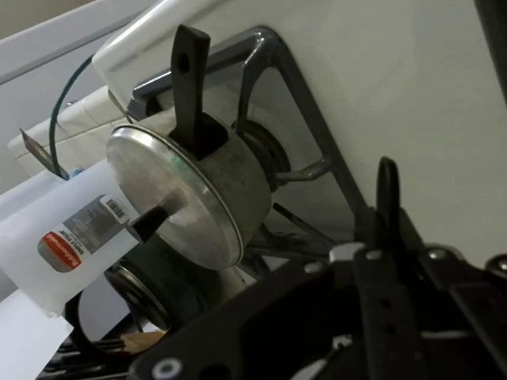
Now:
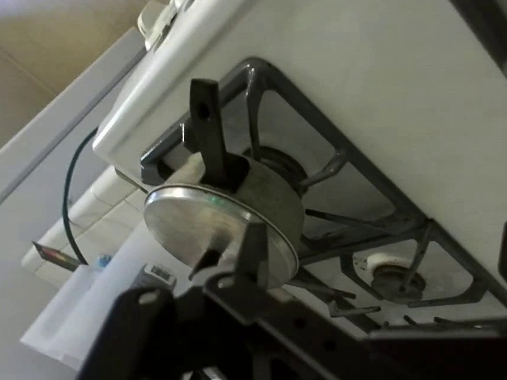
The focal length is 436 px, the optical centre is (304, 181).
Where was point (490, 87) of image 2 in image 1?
[499, 152]
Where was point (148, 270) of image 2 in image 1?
[103, 201]
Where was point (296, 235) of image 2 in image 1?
[252, 225]
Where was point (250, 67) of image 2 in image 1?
[260, 36]
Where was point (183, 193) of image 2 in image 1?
[147, 141]
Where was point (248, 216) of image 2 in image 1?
[205, 189]
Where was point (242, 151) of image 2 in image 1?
[232, 120]
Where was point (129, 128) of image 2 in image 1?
[130, 54]
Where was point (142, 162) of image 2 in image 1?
[134, 93]
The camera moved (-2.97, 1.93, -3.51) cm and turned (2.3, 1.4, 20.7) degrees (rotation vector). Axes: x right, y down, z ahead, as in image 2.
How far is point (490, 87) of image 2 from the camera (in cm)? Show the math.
Match in image 1: (499, 152)
Lens distortion: small
Without the rotation = (499, 152) rotated by (-2.3, -1.4, -20.7) degrees = (466, 105)
Disparity in x = 466 - 490 = -24 px
Pixels from centre = 466 - 304 = 162 px
Depth = (focal length · move right - pixels from centre · move ahead) / disparity = (436 · (-2.97) - 162 · (-3.51)) / (-24) = (-1294.92 - (-568.62)) / (-24) = -726.3 / (-24) = 30.3 cm
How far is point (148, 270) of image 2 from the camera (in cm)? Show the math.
Match in image 1: (103, 201)
Lens distortion: small
Without the rotation = (103, 201) rotated by (-2.3, -1.4, -20.7) degrees = (113, 292)
Disparity in x = 113 - 148 = -35 px
Pixels from centre = 113 - 304 = -191 px
Depth = (focal length · move right - pixels from centre · move ahead) / disparity = (436 · (-2.97) - (-191) · (-3.51)) / (-35) = (-1294.92 - 670.41) / (-35) = -1965.33 / (-35) = 56.2 cm
